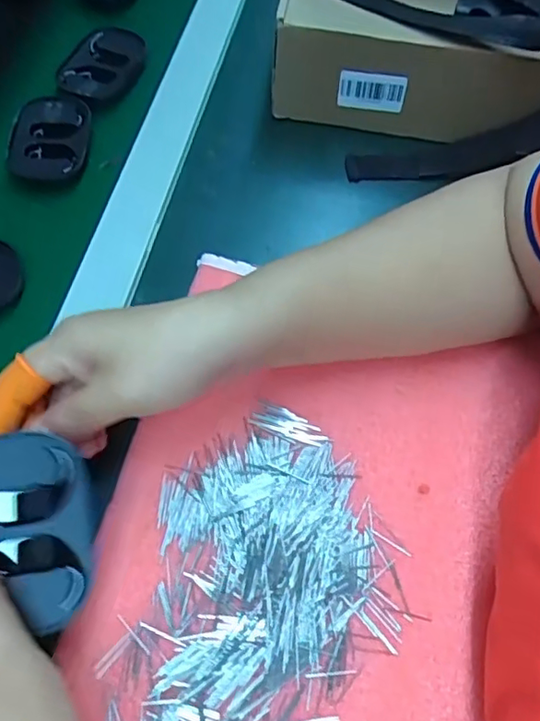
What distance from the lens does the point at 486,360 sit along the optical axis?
365 millimetres

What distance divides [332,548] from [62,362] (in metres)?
0.17

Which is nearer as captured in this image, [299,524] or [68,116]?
[299,524]

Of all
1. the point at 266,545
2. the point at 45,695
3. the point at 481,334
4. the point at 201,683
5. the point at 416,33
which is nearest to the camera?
the point at 45,695

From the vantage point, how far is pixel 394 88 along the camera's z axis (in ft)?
1.41

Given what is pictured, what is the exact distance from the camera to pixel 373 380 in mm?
354

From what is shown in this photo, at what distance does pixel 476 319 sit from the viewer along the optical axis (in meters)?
0.34

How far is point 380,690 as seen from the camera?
27.9cm

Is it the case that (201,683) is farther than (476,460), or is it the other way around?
(476,460)

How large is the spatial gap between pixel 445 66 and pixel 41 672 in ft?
1.45

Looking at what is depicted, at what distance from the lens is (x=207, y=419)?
1.121ft

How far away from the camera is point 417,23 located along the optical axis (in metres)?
0.40

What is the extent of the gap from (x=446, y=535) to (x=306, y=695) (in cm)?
11.1

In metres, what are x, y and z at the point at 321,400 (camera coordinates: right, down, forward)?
(0.031, 0.025, 0.347)

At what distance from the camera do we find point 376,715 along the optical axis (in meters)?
0.27

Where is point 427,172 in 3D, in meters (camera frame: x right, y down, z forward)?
(0.124, -0.148, 0.447)

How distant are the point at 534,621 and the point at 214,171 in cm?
36.3

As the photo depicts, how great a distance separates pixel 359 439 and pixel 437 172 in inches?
9.30

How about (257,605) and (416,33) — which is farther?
(416,33)

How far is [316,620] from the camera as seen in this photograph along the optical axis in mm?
291

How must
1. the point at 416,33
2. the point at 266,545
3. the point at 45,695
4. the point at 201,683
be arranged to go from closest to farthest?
the point at 45,695 < the point at 201,683 < the point at 266,545 < the point at 416,33

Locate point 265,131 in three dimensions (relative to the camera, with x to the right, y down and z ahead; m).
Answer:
(-0.003, -0.188, 0.466)

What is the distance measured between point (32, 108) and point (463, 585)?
45.5 cm
